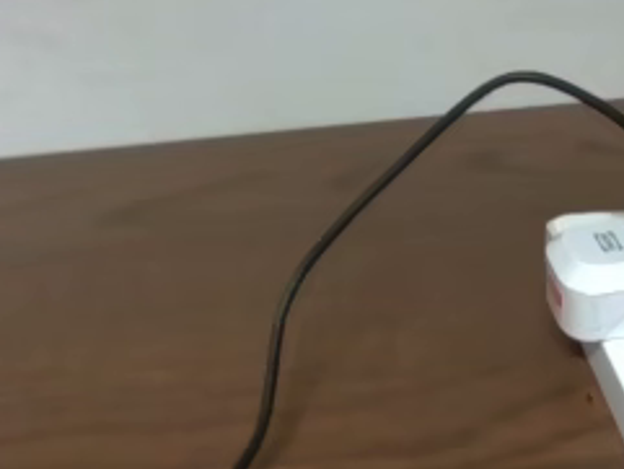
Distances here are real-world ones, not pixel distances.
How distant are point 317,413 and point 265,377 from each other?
0.104 ft

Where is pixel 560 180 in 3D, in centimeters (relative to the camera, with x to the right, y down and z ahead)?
(15.7, -3.5, 51.6)

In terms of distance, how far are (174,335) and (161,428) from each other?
0.218 feet

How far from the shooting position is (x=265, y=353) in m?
0.41

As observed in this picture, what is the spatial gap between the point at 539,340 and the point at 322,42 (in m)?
0.30

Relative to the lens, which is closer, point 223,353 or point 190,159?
point 223,353

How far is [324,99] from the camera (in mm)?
621

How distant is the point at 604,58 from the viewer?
1.961 feet

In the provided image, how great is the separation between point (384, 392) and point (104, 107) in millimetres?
350

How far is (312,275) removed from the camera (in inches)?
18.14

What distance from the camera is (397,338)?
1.316 feet

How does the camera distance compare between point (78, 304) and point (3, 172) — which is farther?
point (3, 172)

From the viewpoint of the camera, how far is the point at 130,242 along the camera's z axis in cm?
51.9

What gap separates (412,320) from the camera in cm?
41.2

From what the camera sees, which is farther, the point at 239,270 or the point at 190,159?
the point at 190,159

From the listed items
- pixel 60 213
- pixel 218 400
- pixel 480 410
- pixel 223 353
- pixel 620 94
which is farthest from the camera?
pixel 620 94

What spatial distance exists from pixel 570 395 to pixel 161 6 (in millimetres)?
389

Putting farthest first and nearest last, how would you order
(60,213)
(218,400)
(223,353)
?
(60,213) → (223,353) → (218,400)

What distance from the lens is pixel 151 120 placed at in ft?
2.08

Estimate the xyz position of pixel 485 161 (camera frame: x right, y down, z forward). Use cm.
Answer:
(11.6, -4.8, 55.1)

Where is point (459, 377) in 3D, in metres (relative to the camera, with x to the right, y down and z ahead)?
(0.066, 0.064, 0.371)

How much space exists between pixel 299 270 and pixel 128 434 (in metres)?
0.12

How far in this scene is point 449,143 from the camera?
0.58 metres
